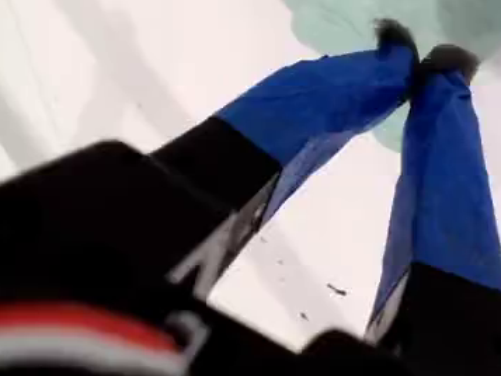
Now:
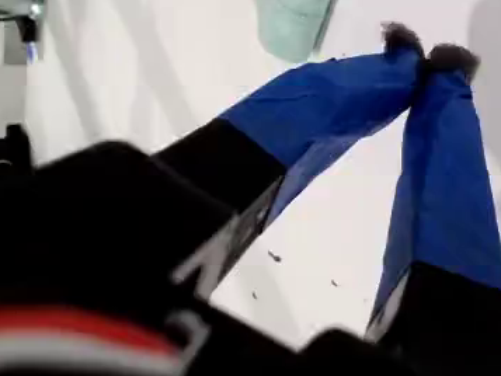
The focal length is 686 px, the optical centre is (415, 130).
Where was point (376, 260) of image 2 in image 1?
hidden
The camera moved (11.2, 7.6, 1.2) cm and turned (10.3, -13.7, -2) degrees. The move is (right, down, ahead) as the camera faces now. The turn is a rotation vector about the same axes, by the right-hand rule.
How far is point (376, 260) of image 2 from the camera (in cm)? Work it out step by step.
Match in image 1: hidden, so can't triangulate
Estimated depth ≈ 25.8 cm
